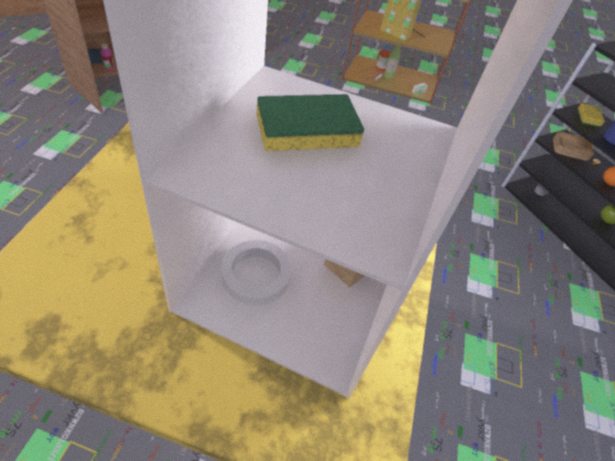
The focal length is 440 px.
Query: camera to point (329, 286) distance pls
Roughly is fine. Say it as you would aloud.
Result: twenty-eight inches
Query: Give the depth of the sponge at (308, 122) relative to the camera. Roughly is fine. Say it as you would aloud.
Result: twenty inches
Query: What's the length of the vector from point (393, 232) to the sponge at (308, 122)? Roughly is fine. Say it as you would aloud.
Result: six inches
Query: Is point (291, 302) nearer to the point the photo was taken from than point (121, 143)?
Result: yes
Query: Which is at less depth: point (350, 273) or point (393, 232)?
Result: point (393, 232)
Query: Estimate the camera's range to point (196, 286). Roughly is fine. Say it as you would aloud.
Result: twenty-six inches
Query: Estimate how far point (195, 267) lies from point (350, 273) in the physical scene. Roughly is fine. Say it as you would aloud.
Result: nine inches
